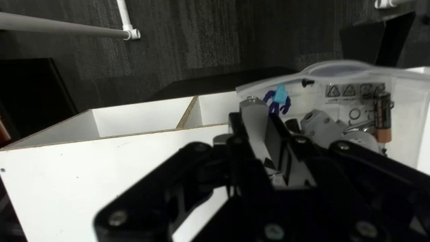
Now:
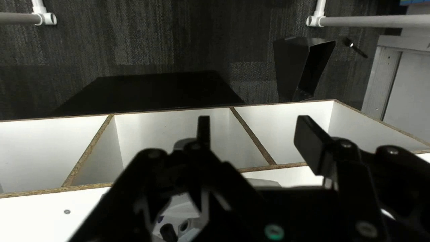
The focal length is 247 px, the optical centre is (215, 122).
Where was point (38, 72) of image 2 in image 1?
[125, 81]
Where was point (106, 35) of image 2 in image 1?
[180, 42]
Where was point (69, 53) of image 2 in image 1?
[149, 62]
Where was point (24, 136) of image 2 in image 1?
[126, 118]
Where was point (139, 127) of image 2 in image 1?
[220, 107]
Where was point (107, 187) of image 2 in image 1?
[215, 126]
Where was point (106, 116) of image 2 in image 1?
[192, 97]
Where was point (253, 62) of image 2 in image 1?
[319, 53]
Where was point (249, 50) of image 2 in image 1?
[313, 41]
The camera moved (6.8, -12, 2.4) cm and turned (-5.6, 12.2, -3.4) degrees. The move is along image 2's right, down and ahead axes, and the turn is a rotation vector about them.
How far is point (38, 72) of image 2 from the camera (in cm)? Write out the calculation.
In image 1: (125, 81)
Lens distortion: small
Corrected for the turn = (125, 81) rotated by (5.6, -12.2, 3.4) degrees = (60, 42)
Parallax in y = 42 − 72 = -30 px
Pixels from centre = 42 − 122 = -80 px
Depth = (focal length × move down − pixels from centre × move ahead) ÷ parallax = (247 × (-12) − (-80) × 2.4) ÷ (-30) = (-2964 − (-192)) ÷ (-30) = -2772 ÷ (-30) = 92.4 cm
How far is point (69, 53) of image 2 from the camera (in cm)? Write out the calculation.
In image 1: (149, 62)
Lens distortion: small
Corrected for the turn = (149, 62) rotated by (5.6, -12.2, 3.4) degrees = (90, 23)
Parallax in y = 23 − 53 = -30 px
Pixels from centre = 23 − 122 = -99 px
Depth = (focal length × move down − pixels from centre × move ahead) ÷ parallax = (247 × (-12) − (-99) × 2.4) ÷ (-30) = (-2964 − (-237.6)) ÷ (-30) = -2726.4 ÷ (-30) = 90.9 cm
